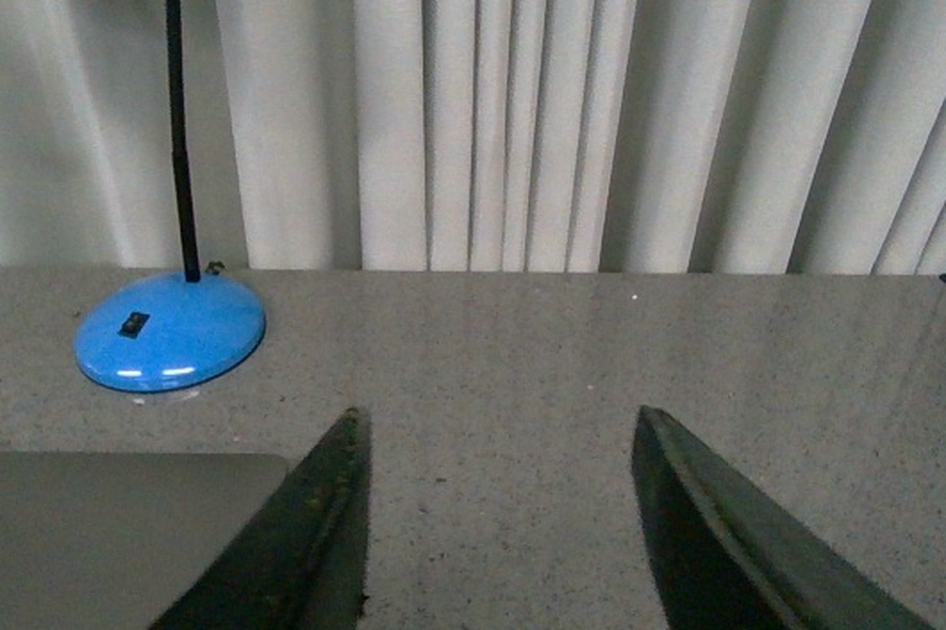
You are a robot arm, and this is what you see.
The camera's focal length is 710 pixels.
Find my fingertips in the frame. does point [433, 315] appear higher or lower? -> higher
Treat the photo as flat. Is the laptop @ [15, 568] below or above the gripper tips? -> below
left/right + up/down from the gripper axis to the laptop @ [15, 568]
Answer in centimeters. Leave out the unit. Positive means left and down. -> 22.3, 24.5
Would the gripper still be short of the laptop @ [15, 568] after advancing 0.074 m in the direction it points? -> yes
